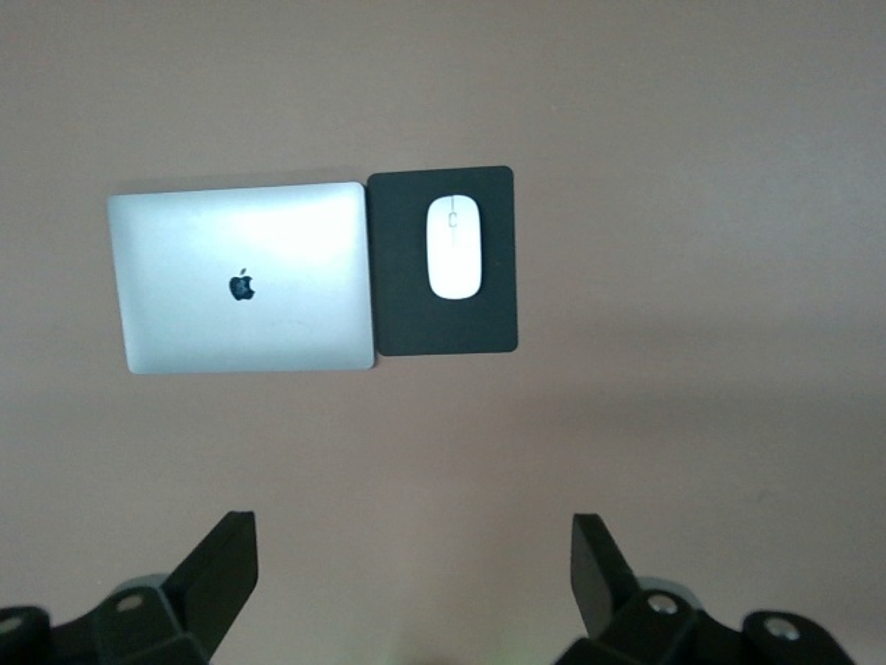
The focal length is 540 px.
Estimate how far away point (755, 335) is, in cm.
60.1
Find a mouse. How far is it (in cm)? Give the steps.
Position in the image: (453, 215)
Opposite edges: (454, 194), (454, 298)
Size in the image = 298 - 194 = 104 px
Real size ~ 11.4 cm
Distance = focal length * real size / size in the image = 540 * 11.4 / 104 = 59.2 cm
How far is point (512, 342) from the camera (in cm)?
62.0
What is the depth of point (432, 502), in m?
0.66
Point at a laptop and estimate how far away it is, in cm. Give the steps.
Position in the image: (241, 280)
Opposite edges: (117, 288), (369, 275)
Size in the image = sqrt((369 - 117)**2 + (288 - 275)**2) = 252 px
Real size ~ 30.5 cm
Distance = focal length * real size / size in the image = 540 * 30.5 / 252 = 65.4 cm
